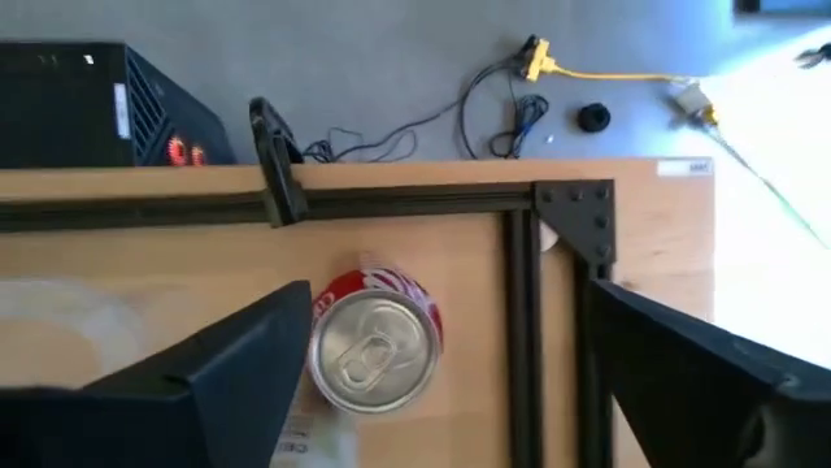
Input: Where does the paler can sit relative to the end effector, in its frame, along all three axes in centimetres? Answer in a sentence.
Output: To touch the paler can, the robot must shift its gripper 2.8 centimeters to the left, 5.6 centimeters down and 6.3 centimeters forward.
